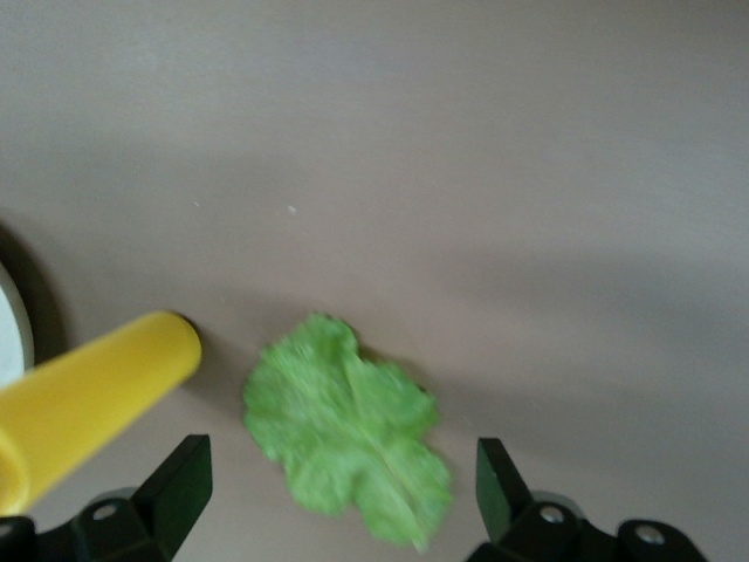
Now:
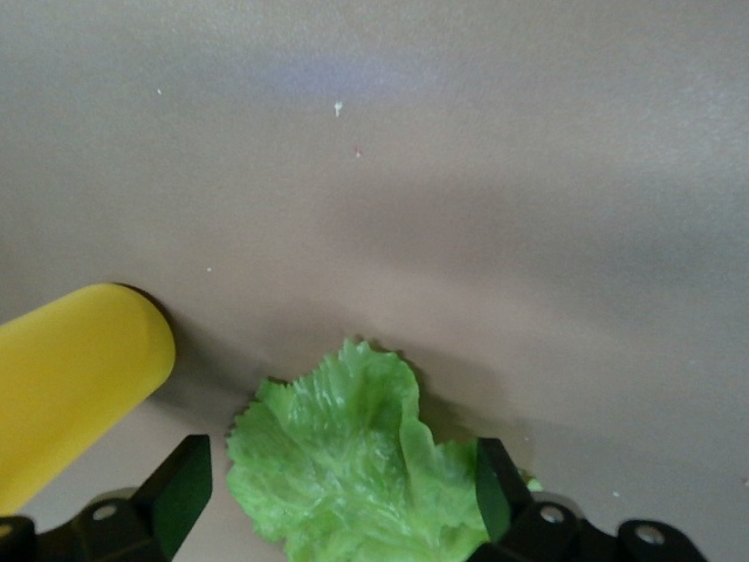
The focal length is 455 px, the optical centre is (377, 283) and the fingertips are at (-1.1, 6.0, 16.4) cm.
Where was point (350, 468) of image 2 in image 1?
[320, 396]
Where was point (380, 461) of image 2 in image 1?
[337, 389]
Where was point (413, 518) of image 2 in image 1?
[360, 425]
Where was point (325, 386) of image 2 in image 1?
[301, 341]
